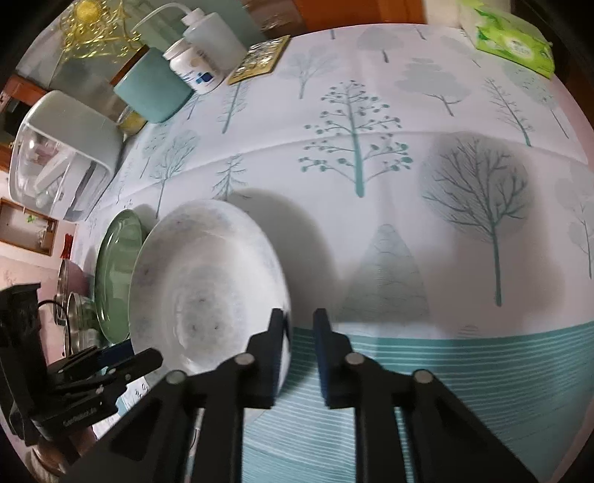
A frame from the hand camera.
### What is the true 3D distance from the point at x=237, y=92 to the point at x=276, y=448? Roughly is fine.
0.37 m

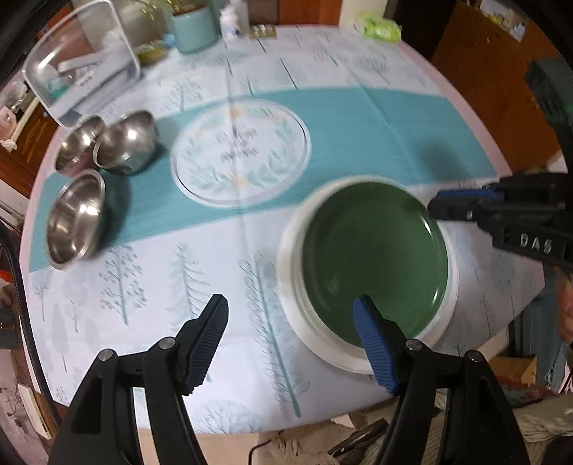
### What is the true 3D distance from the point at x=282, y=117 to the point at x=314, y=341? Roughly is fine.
0.32 m

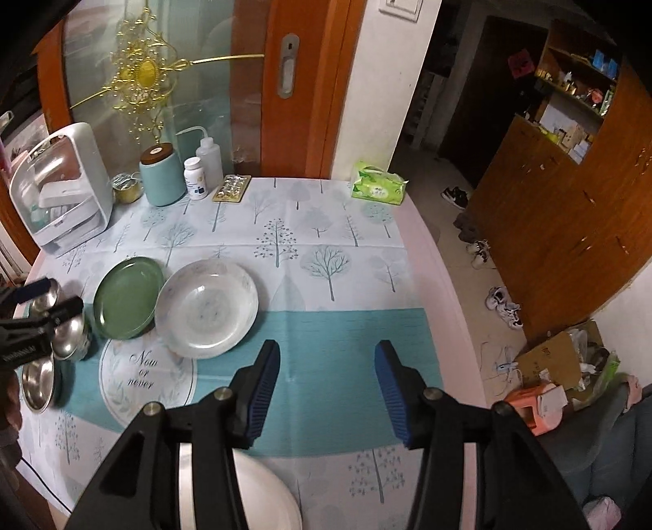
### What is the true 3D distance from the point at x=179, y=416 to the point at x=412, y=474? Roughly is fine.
0.36 m

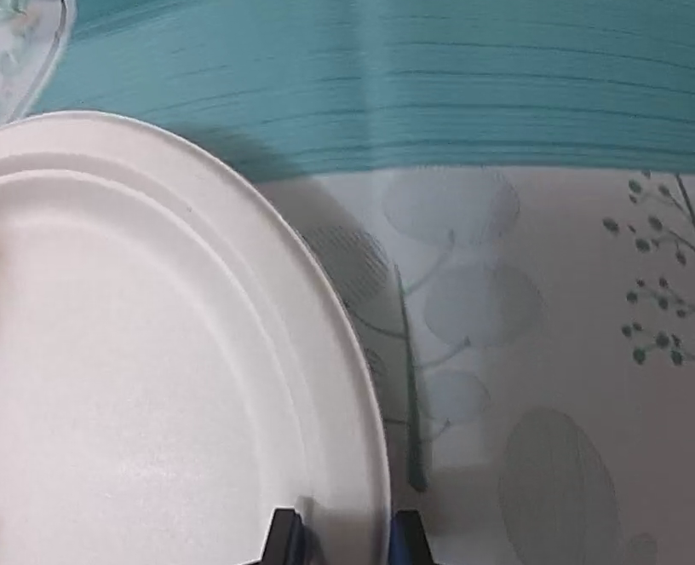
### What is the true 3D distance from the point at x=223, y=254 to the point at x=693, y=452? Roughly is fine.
0.15 m

